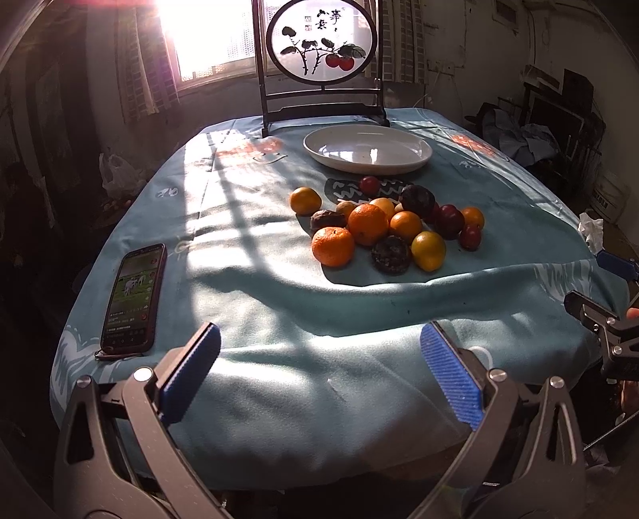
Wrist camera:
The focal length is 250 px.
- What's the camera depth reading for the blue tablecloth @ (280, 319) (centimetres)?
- 21.6cm, roughly.
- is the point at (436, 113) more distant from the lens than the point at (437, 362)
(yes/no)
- yes
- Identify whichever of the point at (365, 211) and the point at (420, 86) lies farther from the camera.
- the point at (420, 86)
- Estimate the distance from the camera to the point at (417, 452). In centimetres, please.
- About 11.5cm from the camera.
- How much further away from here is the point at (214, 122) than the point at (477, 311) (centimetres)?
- 92.7cm.
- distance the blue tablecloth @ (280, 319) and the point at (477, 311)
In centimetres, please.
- Roughly 18.9cm.
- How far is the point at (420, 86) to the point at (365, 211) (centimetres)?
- Straight line: 135.4cm.
